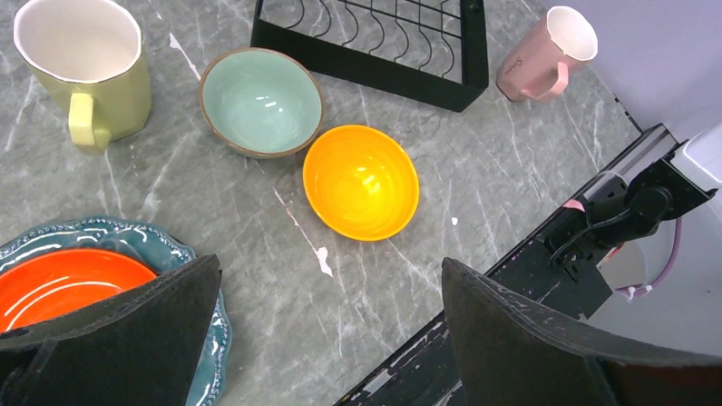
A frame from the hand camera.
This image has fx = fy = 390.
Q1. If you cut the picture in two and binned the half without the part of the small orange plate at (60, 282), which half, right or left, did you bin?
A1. Right.

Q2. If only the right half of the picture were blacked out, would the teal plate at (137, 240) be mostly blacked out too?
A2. No.

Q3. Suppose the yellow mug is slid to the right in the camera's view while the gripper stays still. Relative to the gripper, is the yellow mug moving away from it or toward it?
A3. Toward it.

